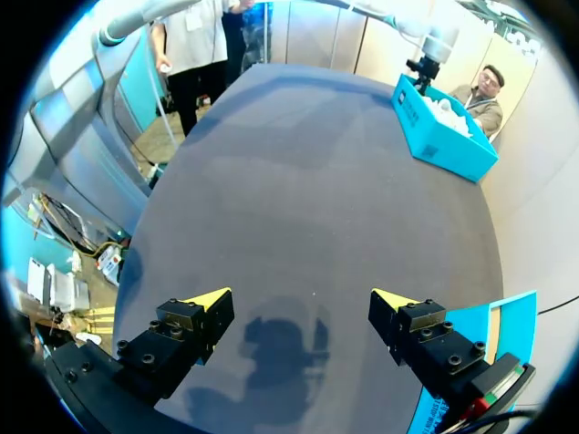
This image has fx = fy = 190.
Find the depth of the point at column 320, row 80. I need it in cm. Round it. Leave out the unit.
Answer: 64
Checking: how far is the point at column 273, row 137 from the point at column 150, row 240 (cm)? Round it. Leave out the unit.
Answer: 37
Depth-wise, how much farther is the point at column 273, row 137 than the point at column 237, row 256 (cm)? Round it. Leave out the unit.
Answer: 14
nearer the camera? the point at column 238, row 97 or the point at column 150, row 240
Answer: point at column 150, row 240
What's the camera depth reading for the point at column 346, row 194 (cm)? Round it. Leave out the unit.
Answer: 37
